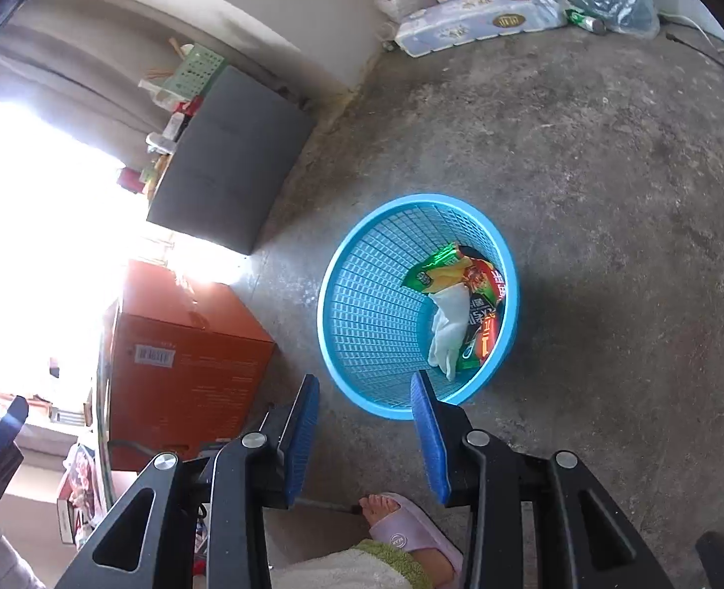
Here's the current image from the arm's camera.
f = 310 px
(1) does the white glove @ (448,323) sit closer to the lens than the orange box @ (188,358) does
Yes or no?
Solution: Yes.
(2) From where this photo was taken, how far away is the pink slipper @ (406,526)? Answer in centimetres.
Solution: 39.6 cm.
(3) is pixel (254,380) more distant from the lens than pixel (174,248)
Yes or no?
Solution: No.
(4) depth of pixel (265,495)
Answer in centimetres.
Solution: 6.4 cm.
